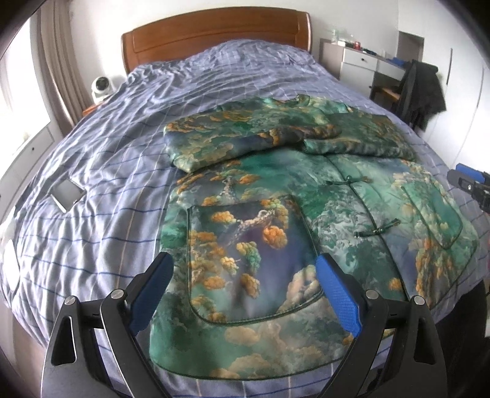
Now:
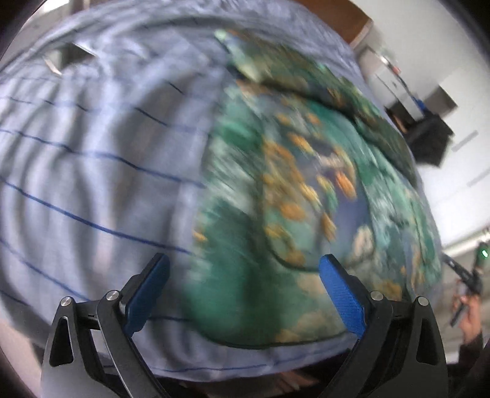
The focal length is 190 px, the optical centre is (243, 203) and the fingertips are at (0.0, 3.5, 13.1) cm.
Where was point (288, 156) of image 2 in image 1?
[209, 237]
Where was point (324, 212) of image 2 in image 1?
[243, 273]
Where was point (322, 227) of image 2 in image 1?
[242, 286]
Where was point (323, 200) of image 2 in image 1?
[241, 263]
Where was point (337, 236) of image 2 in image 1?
[262, 290]
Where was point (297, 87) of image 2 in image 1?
[225, 156]
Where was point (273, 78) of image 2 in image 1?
[200, 162]
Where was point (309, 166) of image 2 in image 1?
[229, 236]
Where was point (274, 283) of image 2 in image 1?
[202, 336]
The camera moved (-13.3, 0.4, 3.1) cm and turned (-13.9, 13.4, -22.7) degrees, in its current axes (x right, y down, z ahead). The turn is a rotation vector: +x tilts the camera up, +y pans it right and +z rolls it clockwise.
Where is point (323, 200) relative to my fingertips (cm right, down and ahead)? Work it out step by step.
In image 1: (241, 263)
Lens distortion: small
With the camera's turn undone = (241, 263) rotated by (13.9, -13.4, 22.7) degrees = (183, 203)
Parallax in x = 183 - 323 = -140 px
Pixels from centre = 183 - 243 = -60 px
Depth = (focal length * move right - pixels from centre * move ahead) / parallax = (190 * (-13.3) - (-60) * 3.1) / (-140) = (-2527 - (-186)) / (-140) = -2341 / (-140) = 16.7 cm
Right of the camera: about 7.5 cm
Down from the camera: about -0.2 cm
Offset = (right, down, depth) - fingertips = (7.5, -0.2, 16.7) - (0.0, 3.5, 13.1) = (7.5, -3.7, 3.6) cm
Is that point where the fingertips would close? no
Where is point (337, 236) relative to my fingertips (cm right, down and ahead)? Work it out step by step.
In image 1: (262, 290)
Lens distortion: too large to triangulate
Estimated depth: about 14.5 cm
Right of the camera: about 8.0 cm
Down from the camera: about 2.8 cm
Offset = (right, down, depth) - fingertips = (8.0, 2.8, 14.5) - (0.0, 3.5, 13.1) = (8.0, -0.7, 1.4) cm
Is that point where the fingertips would close? no
